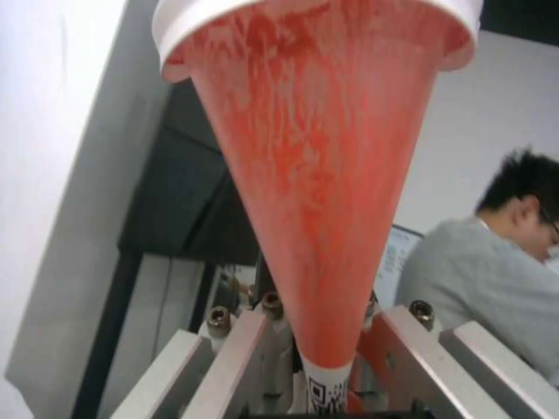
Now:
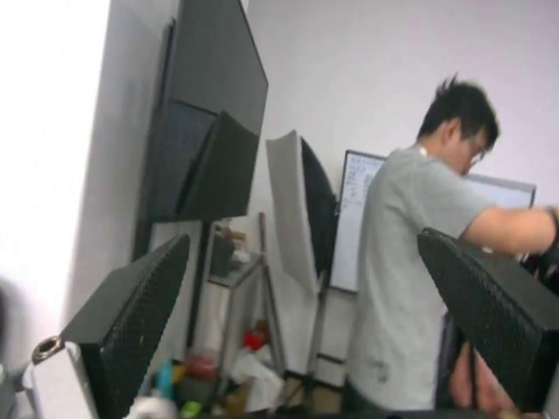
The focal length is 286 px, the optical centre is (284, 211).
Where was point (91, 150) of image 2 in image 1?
[81, 155]
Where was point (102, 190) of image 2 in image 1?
[89, 205]
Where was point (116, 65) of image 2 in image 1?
[126, 70]
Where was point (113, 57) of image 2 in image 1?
[123, 61]
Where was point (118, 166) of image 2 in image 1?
[113, 182]
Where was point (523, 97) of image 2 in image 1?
out of view
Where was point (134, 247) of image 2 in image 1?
[116, 277]
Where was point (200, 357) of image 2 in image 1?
out of view
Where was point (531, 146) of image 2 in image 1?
out of view
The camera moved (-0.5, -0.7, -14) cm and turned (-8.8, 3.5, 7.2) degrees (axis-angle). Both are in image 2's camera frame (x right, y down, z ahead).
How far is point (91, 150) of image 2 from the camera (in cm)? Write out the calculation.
In image 1: (81, 155)
Lens distortion: small, but non-square pixels can throw off triangulation
Depth by eye ≈ 70.5 cm
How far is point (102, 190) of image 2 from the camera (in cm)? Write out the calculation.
In image 1: (89, 205)
Lens distortion: small
Corrected for the turn = (89, 205) rotated by (8.8, -3.5, -7.2) degrees = (58, 187)
Disparity in x = 58 - 102 = -44 px
Pixels from centre = 58 - 284 = -226 px
Depth = (focal length · move right - pixels from centre · move ahead) / disparity = (286 · (-0.5) - (-226) · (-14)) / (-44) = (-143 - 3164) / (-44) = -3307 / (-44) = 75.2 cm
